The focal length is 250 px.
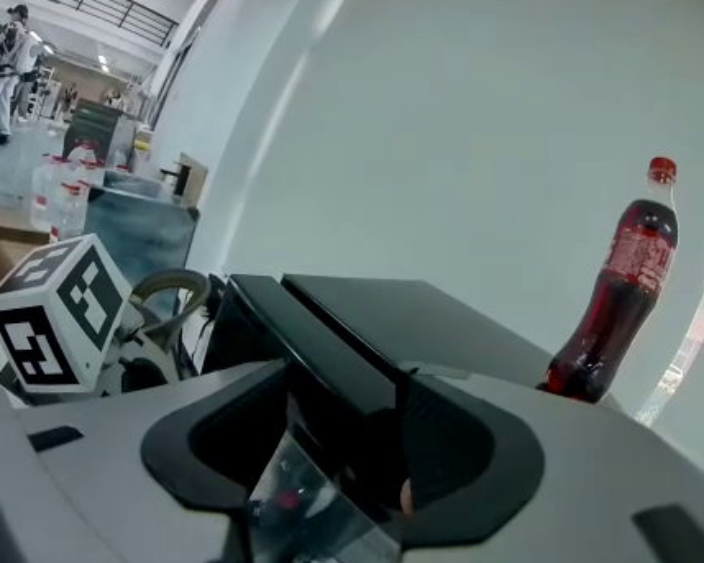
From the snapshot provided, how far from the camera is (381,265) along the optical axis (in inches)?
29.65

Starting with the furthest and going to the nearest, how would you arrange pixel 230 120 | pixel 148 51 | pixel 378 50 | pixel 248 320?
pixel 148 51 > pixel 230 120 > pixel 378 50 > pixel 248 320

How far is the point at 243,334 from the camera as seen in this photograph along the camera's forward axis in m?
0.13

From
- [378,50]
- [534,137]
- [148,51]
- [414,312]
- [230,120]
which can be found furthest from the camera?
[148,51]

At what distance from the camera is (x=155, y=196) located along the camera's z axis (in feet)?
2.99

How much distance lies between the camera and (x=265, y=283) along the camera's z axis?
0.15 m

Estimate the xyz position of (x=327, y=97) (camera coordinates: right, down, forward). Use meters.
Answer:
(-0.098, -0.768, 0.864)

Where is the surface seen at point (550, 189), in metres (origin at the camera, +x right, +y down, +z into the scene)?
(0.486, -0.205, 0.487)

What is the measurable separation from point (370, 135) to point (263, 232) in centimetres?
63.4

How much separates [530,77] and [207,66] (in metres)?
2.14

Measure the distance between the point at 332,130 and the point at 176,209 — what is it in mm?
787

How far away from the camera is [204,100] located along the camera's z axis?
3.992 ft

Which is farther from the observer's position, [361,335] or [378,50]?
[378,50]

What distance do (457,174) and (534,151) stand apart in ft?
0.70

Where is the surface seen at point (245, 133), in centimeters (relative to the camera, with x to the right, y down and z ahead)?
(-50.5, -68.7, 97.7)

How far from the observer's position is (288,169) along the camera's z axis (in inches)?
38.94

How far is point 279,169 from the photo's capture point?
1019 mm

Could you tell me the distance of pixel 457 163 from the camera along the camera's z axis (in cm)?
61.1

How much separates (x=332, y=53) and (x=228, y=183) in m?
0.80

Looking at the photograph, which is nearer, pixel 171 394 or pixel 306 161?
pixel 171 394

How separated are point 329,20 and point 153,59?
5610mm

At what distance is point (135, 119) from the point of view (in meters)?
1.56
